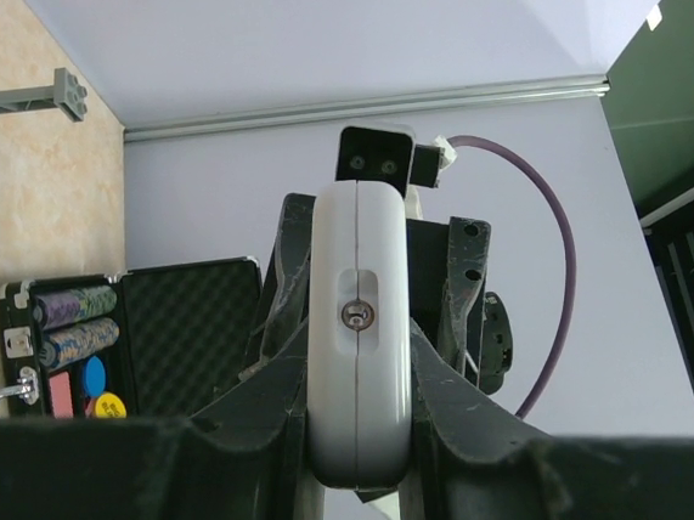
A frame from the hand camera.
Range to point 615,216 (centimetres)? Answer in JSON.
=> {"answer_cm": 97.1}
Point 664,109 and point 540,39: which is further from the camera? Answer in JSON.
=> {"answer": "point 664,109"}
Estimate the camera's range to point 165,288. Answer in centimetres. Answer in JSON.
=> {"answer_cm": 76.7}
